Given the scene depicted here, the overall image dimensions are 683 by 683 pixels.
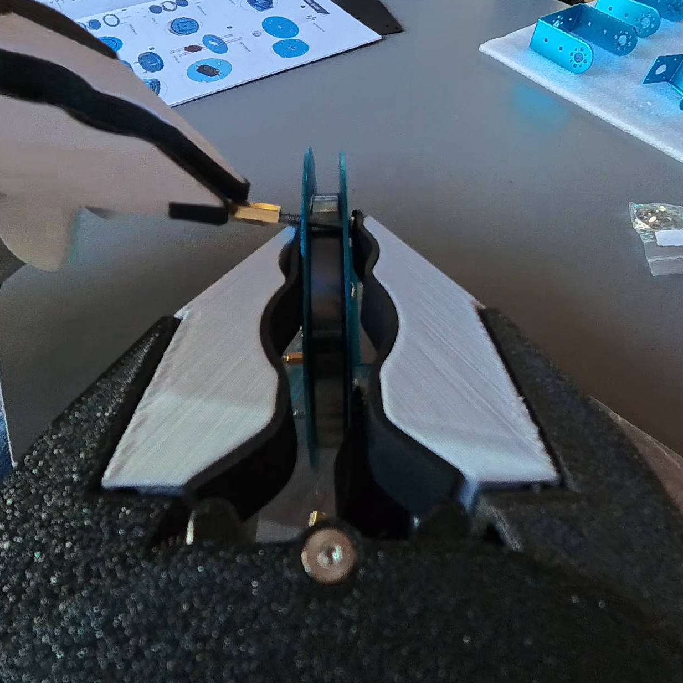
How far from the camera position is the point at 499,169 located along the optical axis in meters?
0.303

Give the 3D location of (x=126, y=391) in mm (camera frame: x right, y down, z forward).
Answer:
(-37, 8, 79)

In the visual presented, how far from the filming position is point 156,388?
0.079m

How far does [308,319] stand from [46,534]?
0.071 metres

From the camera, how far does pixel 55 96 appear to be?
0.417 feet

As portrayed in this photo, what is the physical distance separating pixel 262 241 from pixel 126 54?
275 mm

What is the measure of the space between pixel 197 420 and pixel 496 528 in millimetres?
46

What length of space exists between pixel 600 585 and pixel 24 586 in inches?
2.65

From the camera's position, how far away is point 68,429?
0.240ft

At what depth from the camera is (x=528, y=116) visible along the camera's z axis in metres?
0.333

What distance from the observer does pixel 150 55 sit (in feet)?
1.230

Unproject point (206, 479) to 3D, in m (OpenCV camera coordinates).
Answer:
(-0.019, 0.019, 0.068)

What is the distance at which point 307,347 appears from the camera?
0.122m

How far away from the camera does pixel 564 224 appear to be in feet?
0.909

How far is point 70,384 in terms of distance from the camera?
0.747 feet

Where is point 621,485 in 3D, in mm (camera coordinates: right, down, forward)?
(39, 19, 67)
